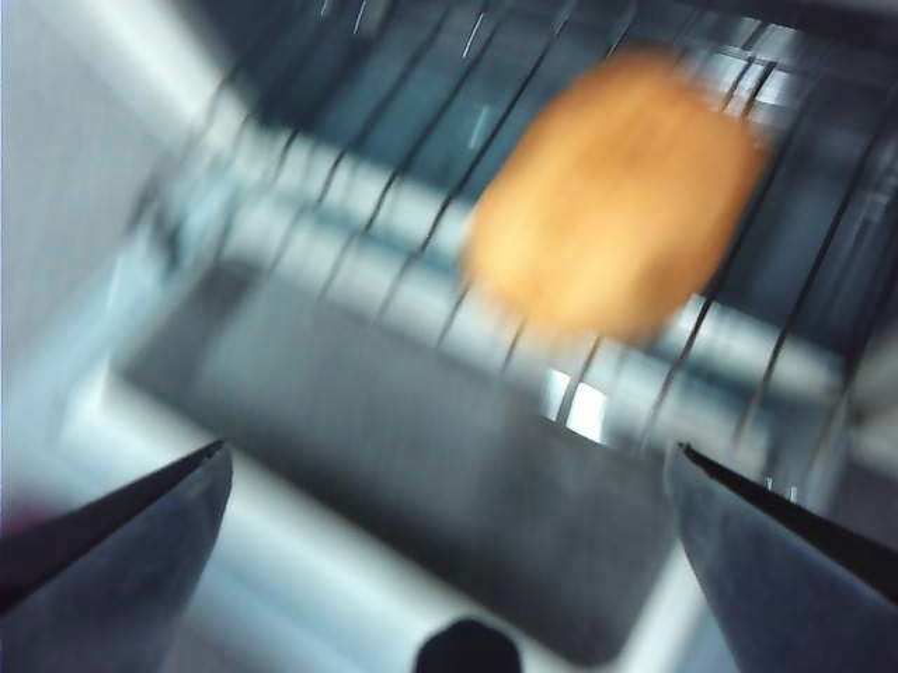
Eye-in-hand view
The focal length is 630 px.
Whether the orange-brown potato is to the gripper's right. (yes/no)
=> Yes
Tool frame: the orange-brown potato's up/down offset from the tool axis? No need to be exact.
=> Up 4 cm
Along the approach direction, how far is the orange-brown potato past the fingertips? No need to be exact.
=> 4 cm
